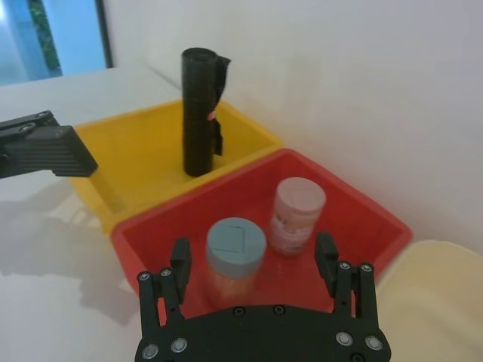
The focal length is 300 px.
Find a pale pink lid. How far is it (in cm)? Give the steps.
Position in the image: (300, 195)
Opposite edges: (277, 191), (325, 200)
Size in pixels = √((325 − 277)² + (200 − 191)²) = 49 px
Physical size ≈ 4.8 cm
Distance = focal length × physical size / size in pixels = 300 × 4.8 / 49 = 29.4 cm
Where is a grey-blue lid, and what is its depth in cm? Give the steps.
Position in the image: (237, 241)
Opposite edges: (231, 276), (240, 218)
Size in pixels = √((240 − 231)² + (276 − 218)²) = 59 px
Physical size ≈ 5.0 cm
Distance = focal length × physical size / size in pixels = 300 × 5.0 / 59 = 25.4 cm
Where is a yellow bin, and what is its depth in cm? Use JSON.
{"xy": [134, 146], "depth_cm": 42.1}
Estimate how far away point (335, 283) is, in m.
0.146
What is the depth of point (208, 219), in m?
0.334
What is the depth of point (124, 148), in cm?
41.2
